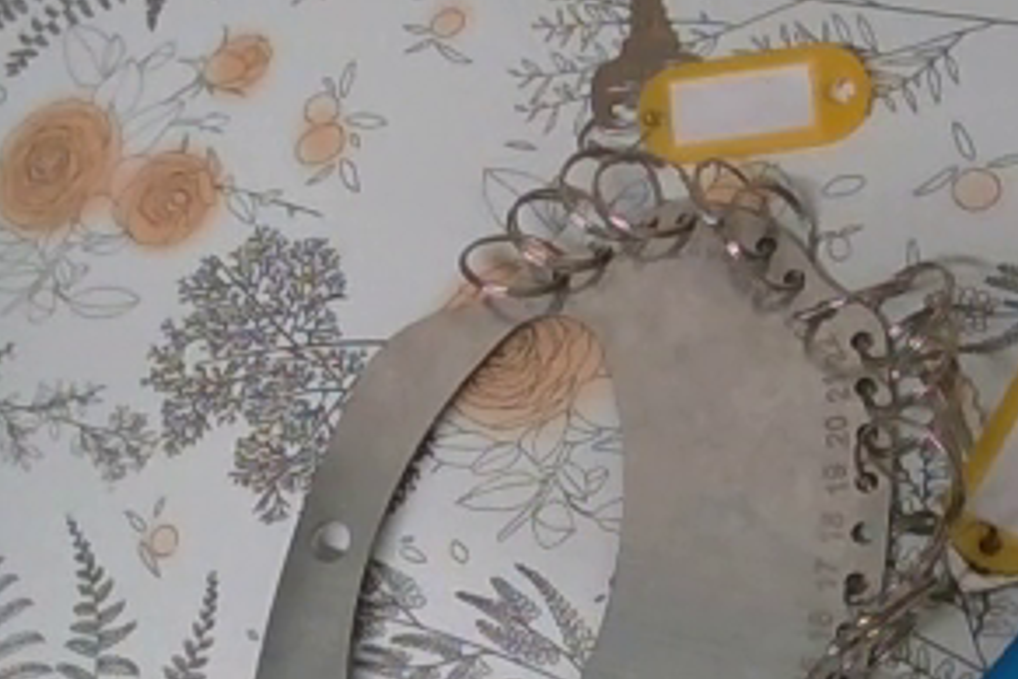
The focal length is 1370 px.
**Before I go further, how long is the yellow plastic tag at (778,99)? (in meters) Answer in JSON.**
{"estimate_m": 0.049}

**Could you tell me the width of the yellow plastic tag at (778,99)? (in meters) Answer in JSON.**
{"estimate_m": 0.023}

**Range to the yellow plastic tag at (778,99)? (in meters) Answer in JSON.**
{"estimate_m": 0.288}

